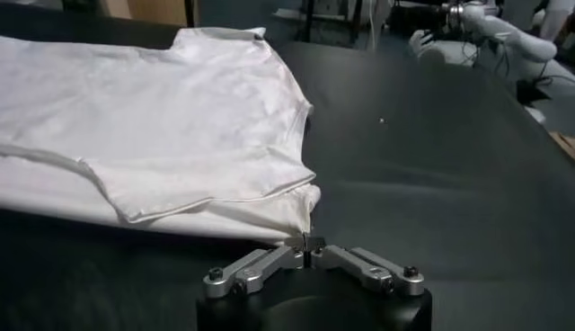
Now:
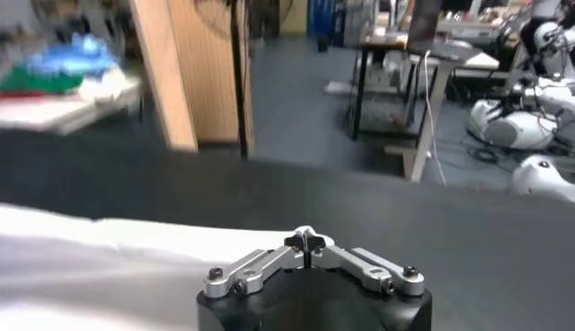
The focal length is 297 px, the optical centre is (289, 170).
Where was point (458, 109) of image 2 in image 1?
[399, 40]
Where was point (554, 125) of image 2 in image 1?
[474, 54]
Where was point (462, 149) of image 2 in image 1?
hidden
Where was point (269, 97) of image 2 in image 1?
[214, 19]
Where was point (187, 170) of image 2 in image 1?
[158, 35]
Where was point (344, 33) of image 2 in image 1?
out of view
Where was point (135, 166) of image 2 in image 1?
[106, 31]
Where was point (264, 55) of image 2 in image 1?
out of view
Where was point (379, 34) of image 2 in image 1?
out of view
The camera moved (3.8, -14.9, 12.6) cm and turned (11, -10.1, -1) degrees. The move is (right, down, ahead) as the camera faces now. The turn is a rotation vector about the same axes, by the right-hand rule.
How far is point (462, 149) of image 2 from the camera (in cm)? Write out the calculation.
In image 1: hidden, so can't triangulate
Depth ≈ 228.0 cm
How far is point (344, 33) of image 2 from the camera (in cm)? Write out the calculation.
In image 1: out of view, so can't triangulate
Depth ≈ 556.3 cm
